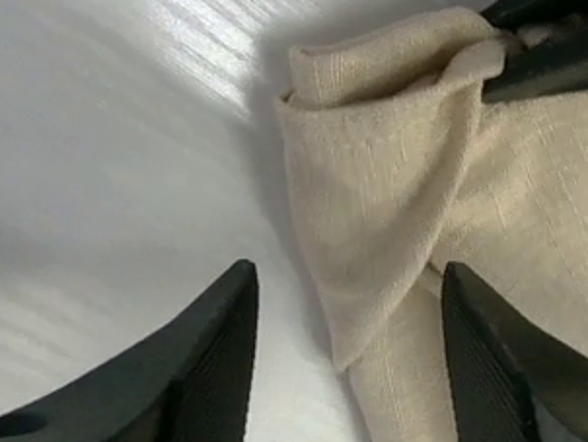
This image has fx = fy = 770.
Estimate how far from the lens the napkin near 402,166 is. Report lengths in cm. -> About 17.0 cm
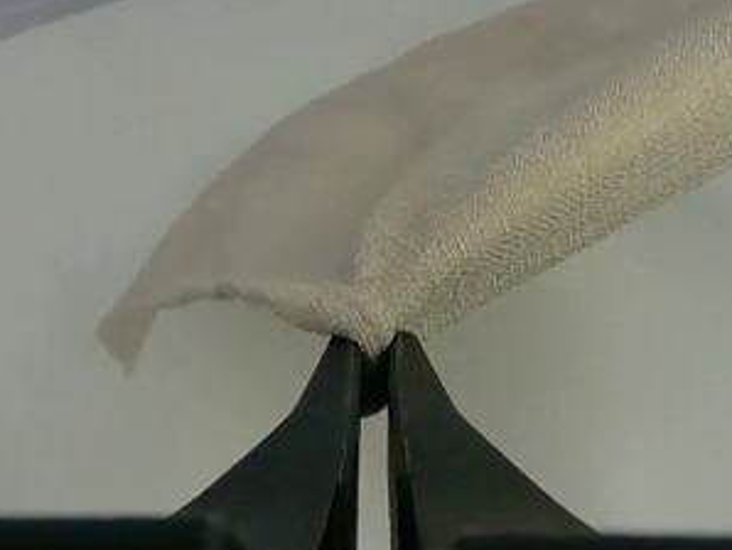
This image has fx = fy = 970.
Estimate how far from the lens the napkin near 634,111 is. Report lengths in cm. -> About 15.7 cm
